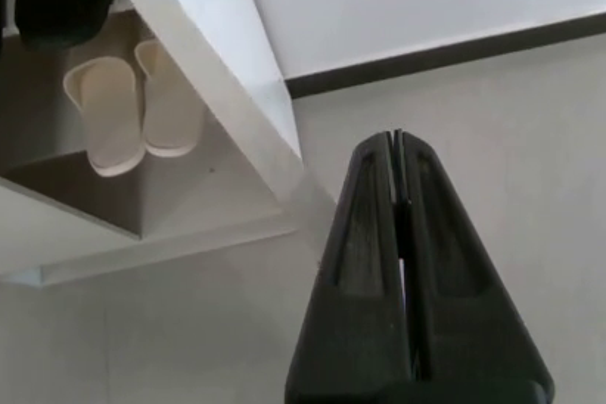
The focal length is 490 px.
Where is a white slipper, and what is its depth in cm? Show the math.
Location: (101, 86)
Edge pixels: (84, 124), (138, 105)
Apparent span = √((138 - 84)² + (124 - 105)²) = 57 px
True span ≈ 7.4 cm
Distance = focal length · true span / apparent span = 490 · 7.4 / 57 = 63.6 cm
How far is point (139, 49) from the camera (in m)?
0.629
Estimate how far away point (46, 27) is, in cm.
39.0
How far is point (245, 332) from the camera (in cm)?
89.9
